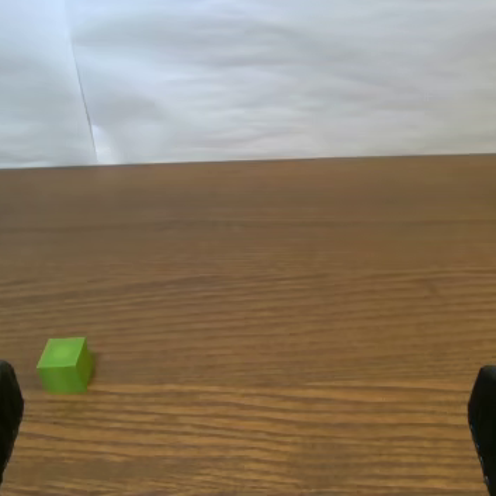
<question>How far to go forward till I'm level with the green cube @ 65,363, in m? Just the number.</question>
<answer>0.158</answer>
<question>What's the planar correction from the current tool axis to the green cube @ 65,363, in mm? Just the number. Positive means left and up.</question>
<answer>[122, -140]</answer>
